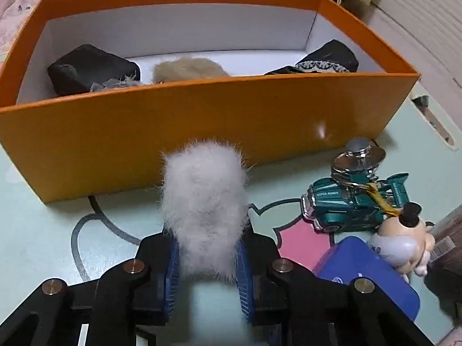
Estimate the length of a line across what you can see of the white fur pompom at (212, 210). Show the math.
Real size: about 3.5 cm
Endpoints: (161, 206), (247, 213)
Apparent size = sqrt((247 - 161)^2 + (213 - 206)^2) = 86 px
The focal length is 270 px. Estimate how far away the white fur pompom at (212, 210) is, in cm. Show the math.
Depth = focal length * real size / apparent size = 270 * 3.5 / 86 = 11.0 cm
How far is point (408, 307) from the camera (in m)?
0.08
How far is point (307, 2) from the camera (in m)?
0.21
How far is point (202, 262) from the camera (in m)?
0.10
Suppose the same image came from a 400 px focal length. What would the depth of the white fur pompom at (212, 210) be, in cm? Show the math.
Depth = focal length * real size / apparent size = 400 * 3.5 / 86 = 16.3 cm
